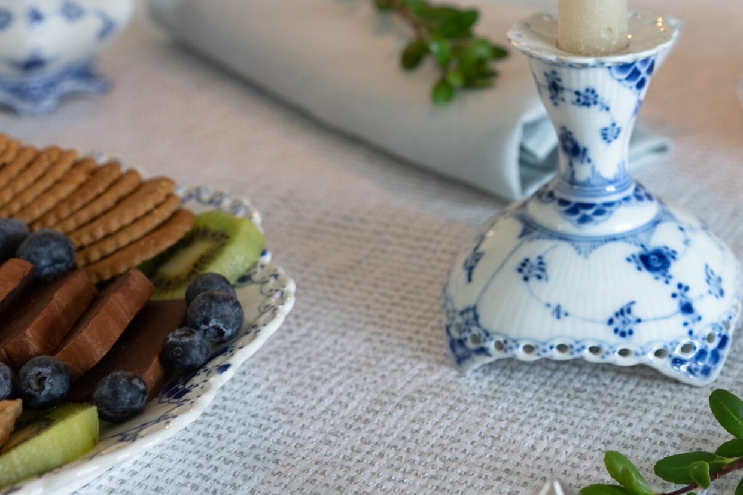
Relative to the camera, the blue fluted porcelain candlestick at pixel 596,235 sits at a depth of 75.7 cm.
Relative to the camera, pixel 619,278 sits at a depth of 74.8 cm.
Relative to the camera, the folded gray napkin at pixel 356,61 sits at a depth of 94.8 cm.
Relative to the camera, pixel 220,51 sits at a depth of 101.3 cm.
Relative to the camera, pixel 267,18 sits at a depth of 99.9 cm.
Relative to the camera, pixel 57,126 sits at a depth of 96.9 cm.
